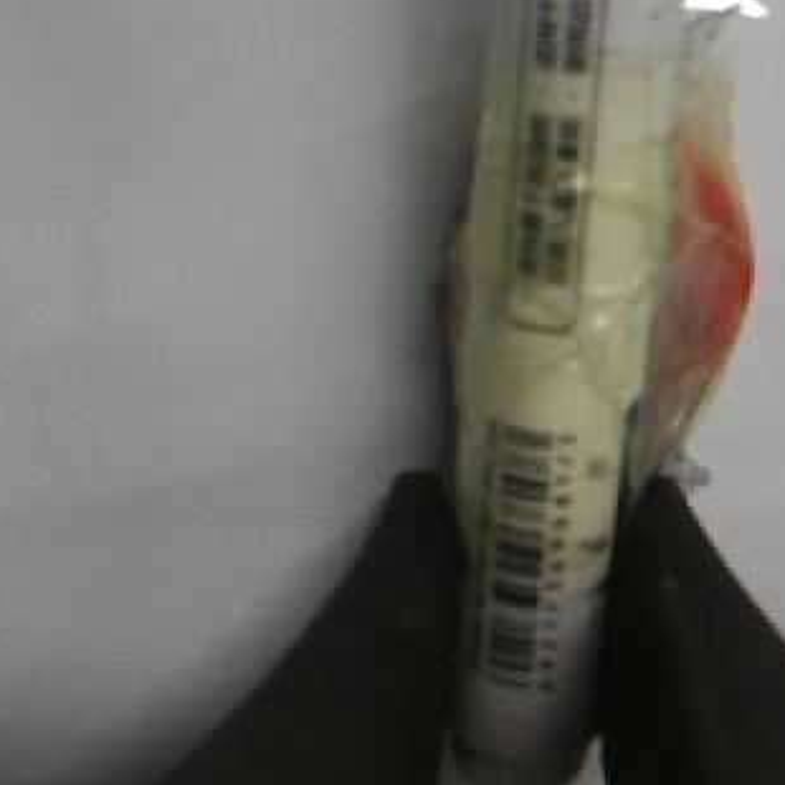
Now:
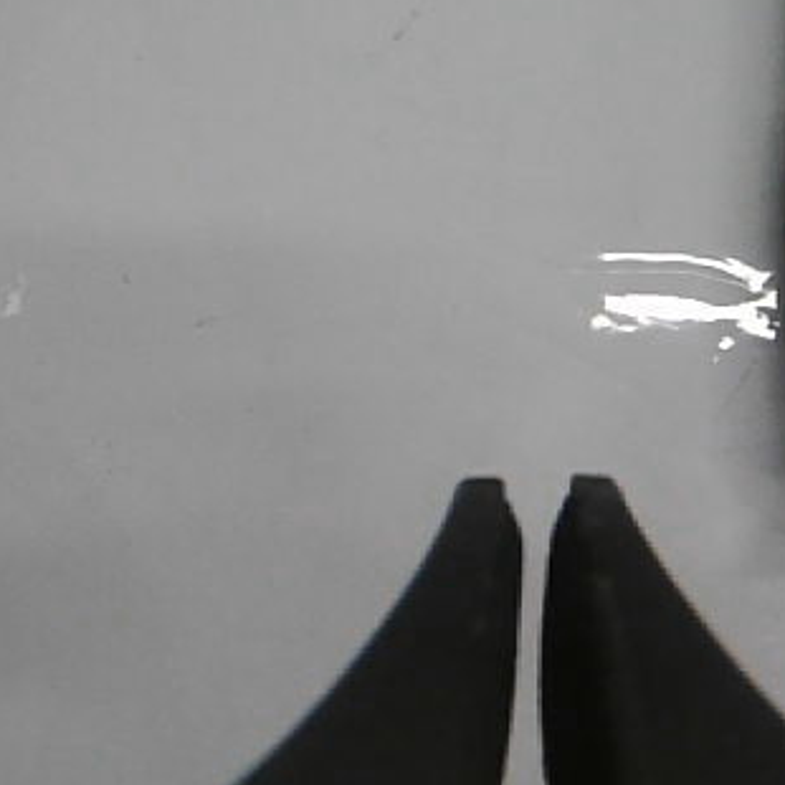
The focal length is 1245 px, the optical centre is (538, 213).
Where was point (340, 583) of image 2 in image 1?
out of view
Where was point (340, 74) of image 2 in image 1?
out of view
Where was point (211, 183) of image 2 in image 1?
out of view
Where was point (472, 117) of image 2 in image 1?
out of view
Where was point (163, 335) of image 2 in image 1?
out of view
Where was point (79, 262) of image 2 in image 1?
out of view
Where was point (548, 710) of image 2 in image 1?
on the gripper
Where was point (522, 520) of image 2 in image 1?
on the gripper
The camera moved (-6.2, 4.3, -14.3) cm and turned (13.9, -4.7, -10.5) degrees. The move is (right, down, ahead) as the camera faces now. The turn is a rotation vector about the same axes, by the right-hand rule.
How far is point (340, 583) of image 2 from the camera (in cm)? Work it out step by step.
Same point in image 1: out of view, so can't triangulate
Depth by eye: about 25.3 cm
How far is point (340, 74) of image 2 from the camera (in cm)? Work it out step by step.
Same point in image 1: out of view, so can't triangulate
Depth by eye: about 26.1 cm
